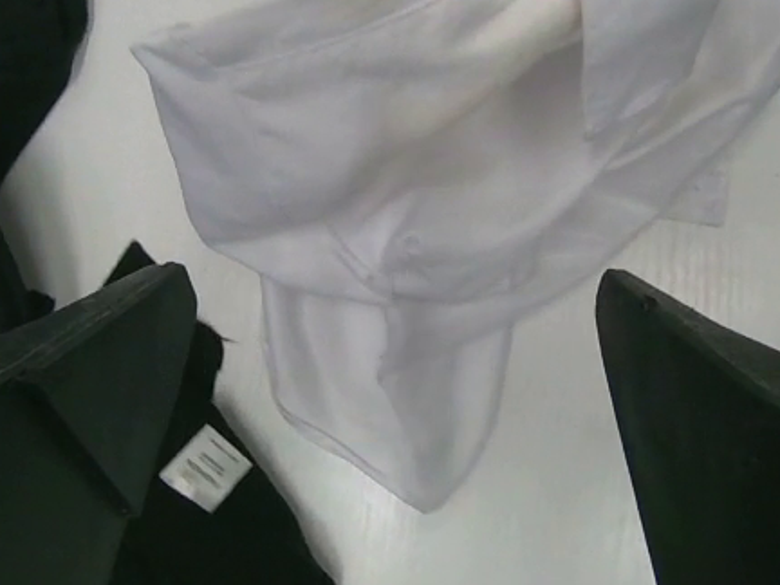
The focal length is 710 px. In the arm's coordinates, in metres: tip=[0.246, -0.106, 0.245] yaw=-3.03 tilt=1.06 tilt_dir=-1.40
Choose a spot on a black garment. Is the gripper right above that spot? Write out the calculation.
Black garment: at (232, 567)
Going straight down, the gripper lands at: (447, 302)
Offset right in the image ≈ -0.101 m
Offset up in the image ≈ -0.123 m
Image right, in the arm's axes = (cos(yaw), sin(yaw)) = (cos(-3.03), sin(-3.03)) = (-0.994, -0.111)
Image up, in the arm's axes = (-sin(yaw), cos(yaw)) = (0.111, -0.994)
Move = offset right · image right + offset up · image up = -0.101 · (-0.994, -0.111) + (-0.123) · (0.111, -0.994) = (0.087, 0.133) m
Goal = tip + move = (0.246, -0.106) + (0.087, 0.133) = (0.333, 0.027) m
Length of the move = √(0.087² + 0.133²) = 0.159 m
Lined up (within 0.02 m)? 0.159 ≥ 0.02, so no
